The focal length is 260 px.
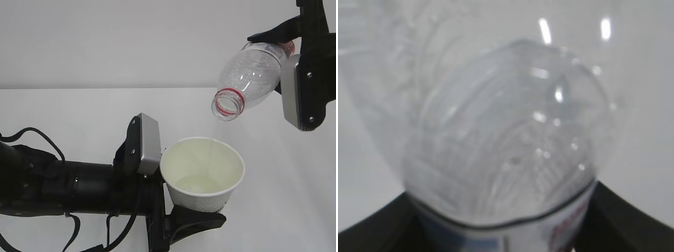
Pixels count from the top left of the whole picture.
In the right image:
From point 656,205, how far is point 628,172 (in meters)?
0.041

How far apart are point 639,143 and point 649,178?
0.124 ft

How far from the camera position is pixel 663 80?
29.1 cm

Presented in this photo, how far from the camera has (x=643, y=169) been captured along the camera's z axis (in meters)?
0.284

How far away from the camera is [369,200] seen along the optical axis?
29.7 centimetres

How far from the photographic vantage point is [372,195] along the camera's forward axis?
0.298m

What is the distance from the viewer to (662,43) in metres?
0.297

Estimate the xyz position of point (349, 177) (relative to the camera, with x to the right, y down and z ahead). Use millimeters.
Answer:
(-182, 71, 301)

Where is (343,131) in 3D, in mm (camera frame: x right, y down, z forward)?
(-196, 18, 310)

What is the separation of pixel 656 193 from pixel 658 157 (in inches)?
1.49

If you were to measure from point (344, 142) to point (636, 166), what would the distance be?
0.337m

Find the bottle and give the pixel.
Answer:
(506, 142)

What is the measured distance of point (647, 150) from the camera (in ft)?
0.940

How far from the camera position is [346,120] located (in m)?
0.310

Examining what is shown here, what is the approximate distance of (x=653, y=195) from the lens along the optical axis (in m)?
0.274
